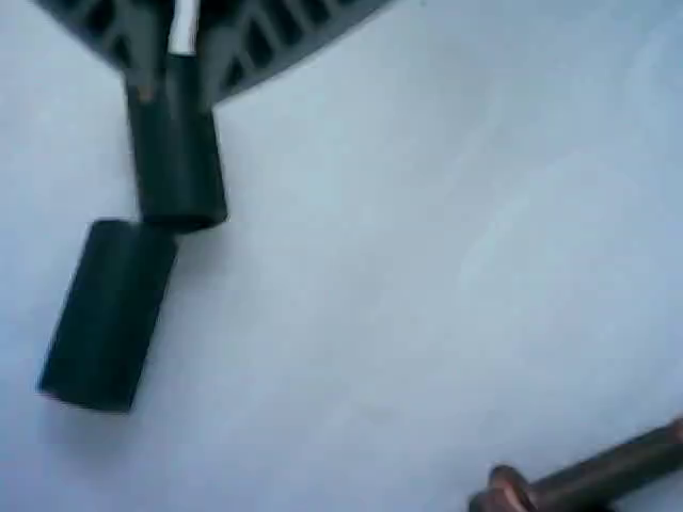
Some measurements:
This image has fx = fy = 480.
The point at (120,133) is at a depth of 9.1 inches.
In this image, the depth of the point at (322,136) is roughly 9.2 inches.
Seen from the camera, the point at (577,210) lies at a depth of 9.5 inches.
